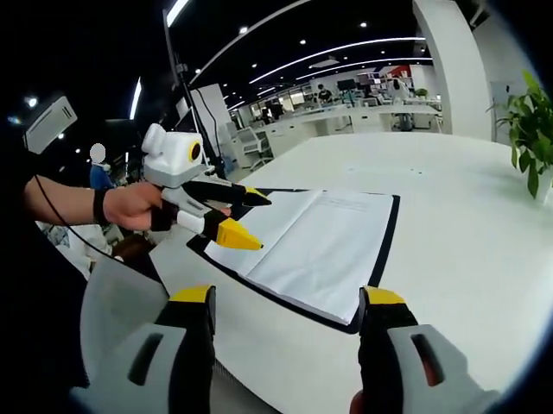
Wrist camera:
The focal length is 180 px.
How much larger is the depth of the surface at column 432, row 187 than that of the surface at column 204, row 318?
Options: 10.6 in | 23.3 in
10.6 in
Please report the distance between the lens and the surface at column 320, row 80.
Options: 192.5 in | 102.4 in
192.5 in
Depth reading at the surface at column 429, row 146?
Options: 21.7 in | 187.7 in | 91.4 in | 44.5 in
21.7 in
